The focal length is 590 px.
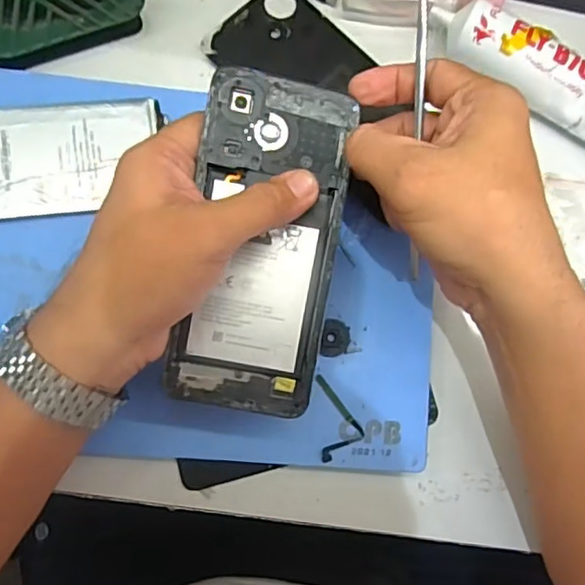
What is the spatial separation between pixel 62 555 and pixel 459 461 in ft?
1.168

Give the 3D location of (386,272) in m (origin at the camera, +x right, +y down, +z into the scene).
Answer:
(0.058, -0.011, 0.358)

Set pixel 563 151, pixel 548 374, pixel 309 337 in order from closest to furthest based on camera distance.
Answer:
1. pixel 548 374
2. pixel 309 337
3. pixel 563 151

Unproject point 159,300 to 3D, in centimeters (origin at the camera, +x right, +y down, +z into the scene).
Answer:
(-5.8, 0.4, 26.4)

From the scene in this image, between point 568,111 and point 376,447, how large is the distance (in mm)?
240

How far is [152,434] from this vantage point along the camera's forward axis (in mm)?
332

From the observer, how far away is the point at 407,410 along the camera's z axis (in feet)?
1.117

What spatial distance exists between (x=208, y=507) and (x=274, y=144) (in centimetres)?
20.7

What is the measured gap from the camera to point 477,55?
367 mm

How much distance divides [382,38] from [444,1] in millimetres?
42

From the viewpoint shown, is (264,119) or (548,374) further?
(264,119)

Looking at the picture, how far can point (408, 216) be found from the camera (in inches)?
10.35

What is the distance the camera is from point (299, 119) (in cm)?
31.3

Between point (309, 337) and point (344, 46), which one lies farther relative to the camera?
point (344, 46)

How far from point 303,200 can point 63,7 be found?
17.9cm

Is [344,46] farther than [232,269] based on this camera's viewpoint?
Yes

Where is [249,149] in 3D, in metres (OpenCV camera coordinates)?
(-0.021, -0.071, 0.311)

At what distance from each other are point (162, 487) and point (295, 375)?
0.352 feet

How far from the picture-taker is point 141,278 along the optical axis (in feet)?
0.861

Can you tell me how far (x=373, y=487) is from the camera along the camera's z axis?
33.9 centimetres

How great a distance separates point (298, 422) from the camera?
33.7cm

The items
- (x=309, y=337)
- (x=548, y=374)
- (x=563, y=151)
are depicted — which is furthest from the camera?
(x=563, y=151)

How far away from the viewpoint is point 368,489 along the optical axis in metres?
0.339
